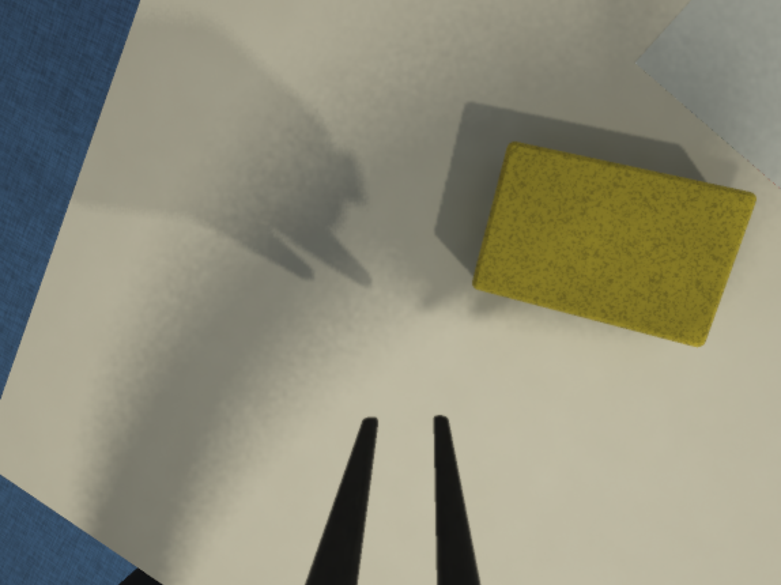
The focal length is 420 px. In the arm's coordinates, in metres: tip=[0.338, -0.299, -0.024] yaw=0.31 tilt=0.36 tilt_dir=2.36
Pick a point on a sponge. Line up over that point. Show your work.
Sponge: pixel (611, 242)
Where the gripper would land: (431, 372)
Offset right in the image ≈ 0.077 m
Offset up in the image ≈ 0.064 m
Image right, in the arm's axes = (cos(yaw), sin(yaw)) = (cos(0.31), sin(0.31)) = (0.952, 0.305)
Image up, in the arm's axes = (-sin(yaw), cos(yaw)) = (-0.305, 0.952)
Move = offset right × image right + offset up × image up = 0.077 × (0.952, 0.305) + 0.064 × (-0.305, 0.952) = (0.054, 0.084) m
New position = tip + move = (0.338, -0.299) + (0.054, 0.084) = (0.392, -0.215) m
Distance to move = √(0.054² + 0.084²) = 0.100 m
Lined up already (within 0.02 m)? 0.100 ≥ 0.02, so no
